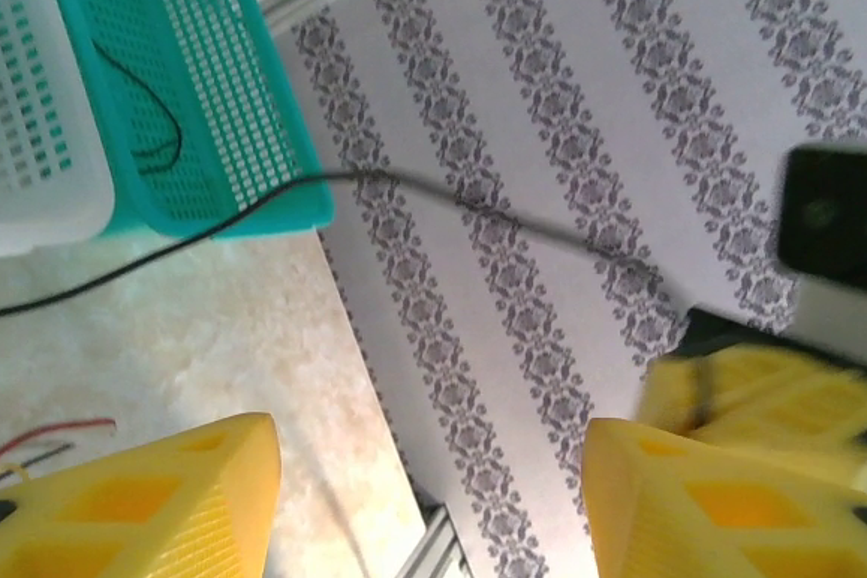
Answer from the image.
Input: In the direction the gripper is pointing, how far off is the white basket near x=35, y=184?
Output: 25.2 cm
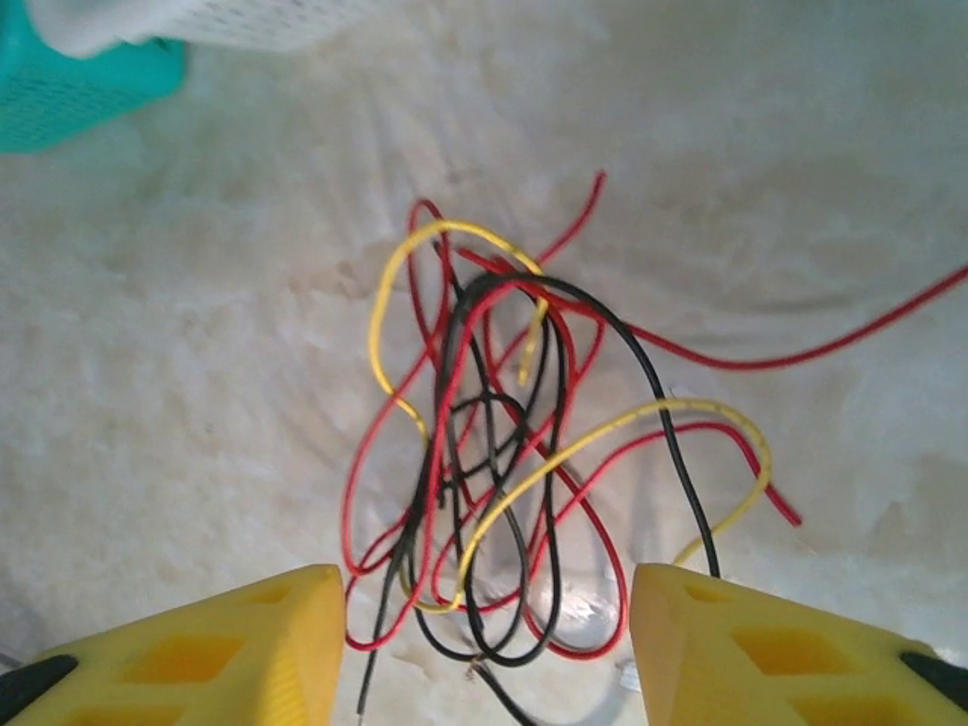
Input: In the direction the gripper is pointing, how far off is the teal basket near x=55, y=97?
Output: 28.7 cm
